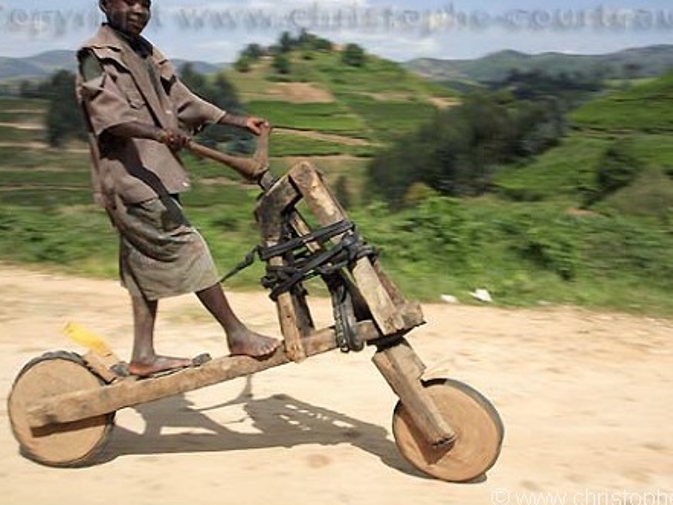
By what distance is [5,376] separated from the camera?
421 cm

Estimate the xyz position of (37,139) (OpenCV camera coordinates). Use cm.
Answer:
(-1489, -566, 3712)

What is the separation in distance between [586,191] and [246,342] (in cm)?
3325

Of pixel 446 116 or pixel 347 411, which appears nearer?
pixel 347 411

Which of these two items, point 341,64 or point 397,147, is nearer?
point 397,147

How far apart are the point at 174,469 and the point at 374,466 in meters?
0.83

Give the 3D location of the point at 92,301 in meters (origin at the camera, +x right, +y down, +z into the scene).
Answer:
(-1.97, 0.39, 6.04)

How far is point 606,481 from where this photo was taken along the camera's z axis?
2.94 m

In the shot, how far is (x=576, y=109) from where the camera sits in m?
53.6

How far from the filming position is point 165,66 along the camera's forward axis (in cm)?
313

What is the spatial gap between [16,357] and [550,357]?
331 cm

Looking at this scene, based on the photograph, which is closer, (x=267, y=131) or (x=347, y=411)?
(x=267, y=131)

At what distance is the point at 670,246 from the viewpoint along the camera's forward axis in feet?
24.4

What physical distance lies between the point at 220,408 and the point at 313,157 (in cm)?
3887

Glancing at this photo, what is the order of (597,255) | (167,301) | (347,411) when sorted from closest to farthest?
(347,411) → (167,301) → (597,255)

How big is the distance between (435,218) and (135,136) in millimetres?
5552

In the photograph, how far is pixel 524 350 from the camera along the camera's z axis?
15.6ft

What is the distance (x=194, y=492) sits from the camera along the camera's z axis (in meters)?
2.86

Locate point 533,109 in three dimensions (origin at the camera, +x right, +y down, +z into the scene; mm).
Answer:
(12668, -9235, 45487)

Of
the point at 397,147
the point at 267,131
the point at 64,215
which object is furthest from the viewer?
the point at 397,147

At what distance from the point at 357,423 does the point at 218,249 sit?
14.6 ft

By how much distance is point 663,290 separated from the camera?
21.5 feet

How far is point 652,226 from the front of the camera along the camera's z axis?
828 cm
